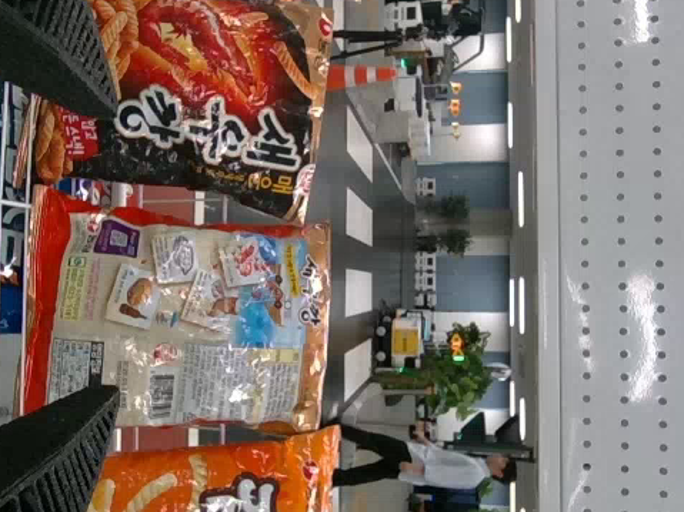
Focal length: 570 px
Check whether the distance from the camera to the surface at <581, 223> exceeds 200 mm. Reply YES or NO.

YES

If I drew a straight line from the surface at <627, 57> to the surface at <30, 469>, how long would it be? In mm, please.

That's roughly 438 mm.

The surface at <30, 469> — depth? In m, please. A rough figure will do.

Estimated at 0.11 m.

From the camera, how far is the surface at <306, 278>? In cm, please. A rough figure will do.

44 cm, roughly.

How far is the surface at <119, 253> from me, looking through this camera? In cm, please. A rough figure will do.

Roughly 39 cm.

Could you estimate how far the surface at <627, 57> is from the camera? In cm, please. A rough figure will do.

About 40 cm from the camera.

